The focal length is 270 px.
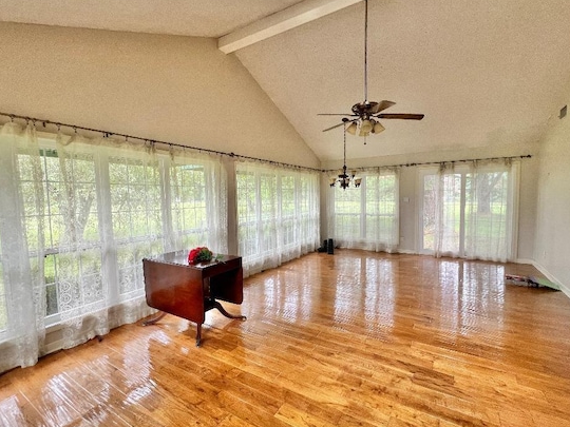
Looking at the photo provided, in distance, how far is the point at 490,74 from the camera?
370cm

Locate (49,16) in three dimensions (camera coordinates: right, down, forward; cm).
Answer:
(-189, -158, 220)

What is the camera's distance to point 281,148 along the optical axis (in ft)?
18.2

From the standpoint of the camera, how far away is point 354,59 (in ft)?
12.5

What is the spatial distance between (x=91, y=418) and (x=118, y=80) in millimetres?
2972

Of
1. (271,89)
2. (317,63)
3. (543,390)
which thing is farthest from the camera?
(271,89)

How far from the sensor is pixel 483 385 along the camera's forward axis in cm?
196

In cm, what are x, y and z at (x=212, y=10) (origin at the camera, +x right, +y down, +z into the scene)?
(-73, -206, 277)

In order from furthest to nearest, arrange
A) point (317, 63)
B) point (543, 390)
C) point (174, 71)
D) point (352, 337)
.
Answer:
point (317, 63) → point (174, 71) → point (352, 337) → point (543, 390)

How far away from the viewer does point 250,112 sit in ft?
15.4

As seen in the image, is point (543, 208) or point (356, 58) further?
point (543, 208)

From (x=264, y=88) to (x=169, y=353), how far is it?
4.29 metres

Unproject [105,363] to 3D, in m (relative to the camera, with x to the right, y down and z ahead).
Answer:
(-1.53, 1.27, 2.32)

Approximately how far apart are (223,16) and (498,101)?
4.16 meters

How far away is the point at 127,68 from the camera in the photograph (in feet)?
9.61

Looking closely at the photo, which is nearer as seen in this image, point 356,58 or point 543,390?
point 543,390

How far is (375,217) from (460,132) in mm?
2442

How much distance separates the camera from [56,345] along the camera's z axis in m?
2.51

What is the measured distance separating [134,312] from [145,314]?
0.16 metres

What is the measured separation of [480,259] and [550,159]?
2170 millimetres

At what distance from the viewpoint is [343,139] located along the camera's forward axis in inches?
235

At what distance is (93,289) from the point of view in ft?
8.83

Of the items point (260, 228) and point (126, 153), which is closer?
point (126, 153)
